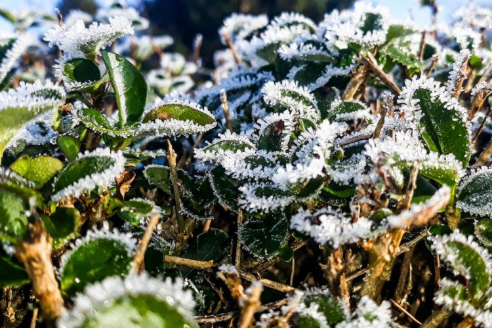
The scene depth at the frost-covered leaf at (x=437, y=117) is 19.8 centimetres.
The scene depth at the thin branch at (x=237, y=313) is 17.3 centimetres.
The scene depth at the spot at pixel (x=236, y=203) is 20.3 centimetres.
The scene depth at the twig at (x=41, y=269) is 15.4 centimetres.
The scene depth at the spot at pixel (x=74, y=54) is 22.0 centimetres.
